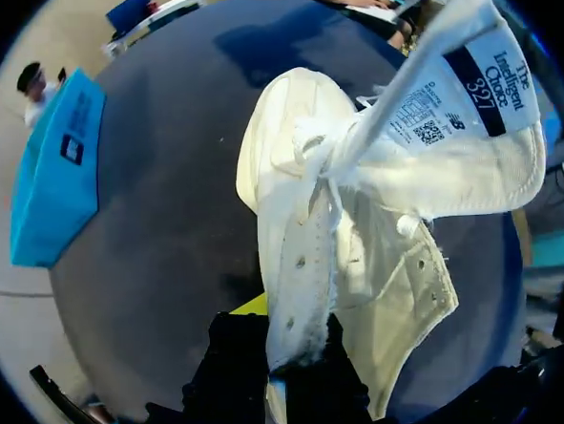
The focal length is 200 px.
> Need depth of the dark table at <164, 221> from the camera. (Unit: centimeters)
22.0 centimeters
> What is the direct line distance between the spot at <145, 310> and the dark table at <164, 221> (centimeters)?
12.6 centimeters
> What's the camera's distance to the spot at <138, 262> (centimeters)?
21.2 centimeters
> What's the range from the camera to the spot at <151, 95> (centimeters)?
27.6 centimeters
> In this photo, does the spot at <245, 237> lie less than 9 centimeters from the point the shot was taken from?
no
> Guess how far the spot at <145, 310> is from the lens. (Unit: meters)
0.197 meters
